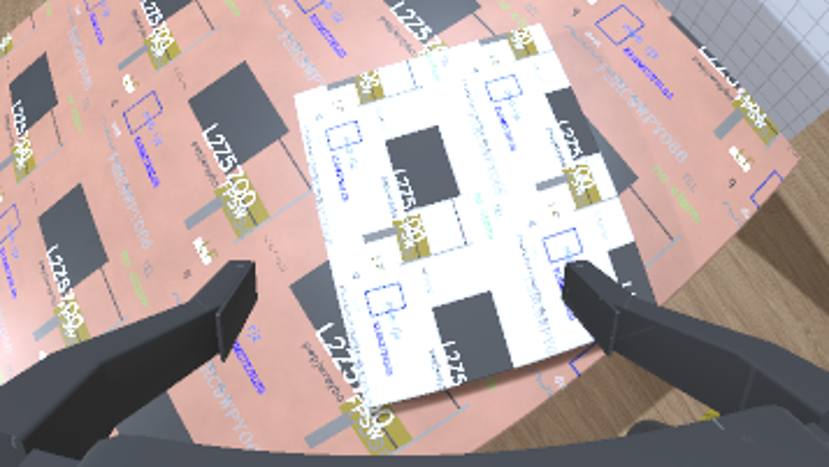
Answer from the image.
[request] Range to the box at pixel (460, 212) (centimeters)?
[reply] It's roughly 37.7 centimetres from the lens.
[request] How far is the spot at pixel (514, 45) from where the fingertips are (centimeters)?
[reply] Distance is 32.6 centimetres.
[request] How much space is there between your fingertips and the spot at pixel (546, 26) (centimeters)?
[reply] Distance is 37.6 centimetres.
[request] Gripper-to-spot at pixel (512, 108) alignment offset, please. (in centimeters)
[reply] The offset is 9.6 centimetres to the right and 3.4 centimetres up.
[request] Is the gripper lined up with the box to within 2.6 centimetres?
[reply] No
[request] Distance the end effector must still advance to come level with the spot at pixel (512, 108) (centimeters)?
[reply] Approximately 26.9 centimetres.
